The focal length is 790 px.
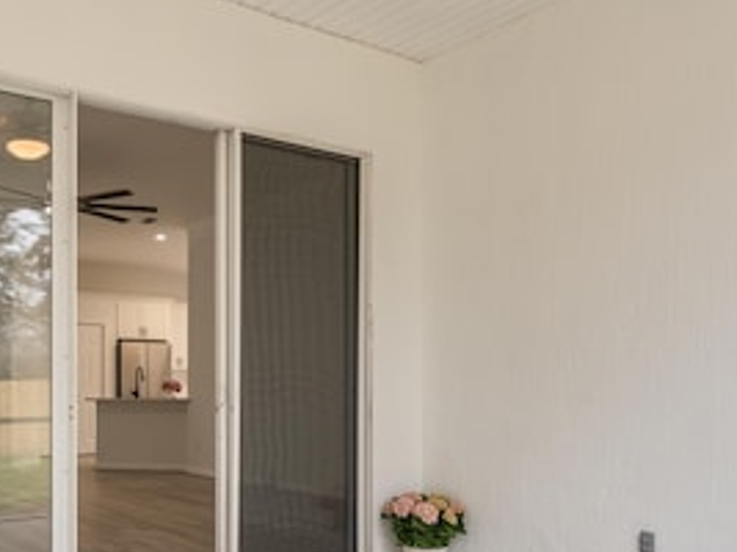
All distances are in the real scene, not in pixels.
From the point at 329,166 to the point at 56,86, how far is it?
1.69 meters

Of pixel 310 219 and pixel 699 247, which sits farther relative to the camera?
pixel 310 219

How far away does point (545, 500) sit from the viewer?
416cm

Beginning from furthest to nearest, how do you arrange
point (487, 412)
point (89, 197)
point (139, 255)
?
point (139, 255) → point (89, 197) → point (487, 412)

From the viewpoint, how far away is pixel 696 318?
12.2 feet

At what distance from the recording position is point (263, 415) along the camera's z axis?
13.7ft

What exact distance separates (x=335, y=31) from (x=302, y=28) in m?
0.21

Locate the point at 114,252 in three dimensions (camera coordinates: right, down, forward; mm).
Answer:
(-3514, -314, 10562)

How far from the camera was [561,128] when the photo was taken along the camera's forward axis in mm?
4333

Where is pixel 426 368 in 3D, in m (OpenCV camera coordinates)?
(0.33, 0.58, 4.85)

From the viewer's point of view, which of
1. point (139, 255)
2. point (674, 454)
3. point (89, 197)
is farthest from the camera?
point (139, 255)

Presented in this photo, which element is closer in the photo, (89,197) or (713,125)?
(713,125)

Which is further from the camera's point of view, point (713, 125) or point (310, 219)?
point (310, 219)

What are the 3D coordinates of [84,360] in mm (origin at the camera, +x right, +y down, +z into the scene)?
(-4190, 1231, 11024)

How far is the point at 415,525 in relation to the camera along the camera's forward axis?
168 inches

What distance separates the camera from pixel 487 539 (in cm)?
438

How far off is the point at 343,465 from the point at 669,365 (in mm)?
1780

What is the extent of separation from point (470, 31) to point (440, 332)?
168 centimetres

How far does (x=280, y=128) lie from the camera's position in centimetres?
434

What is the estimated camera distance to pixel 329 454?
4.45 metres

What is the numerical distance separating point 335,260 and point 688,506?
2.19 meters

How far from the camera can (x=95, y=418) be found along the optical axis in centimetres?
1031

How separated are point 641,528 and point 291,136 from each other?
8.68 ft
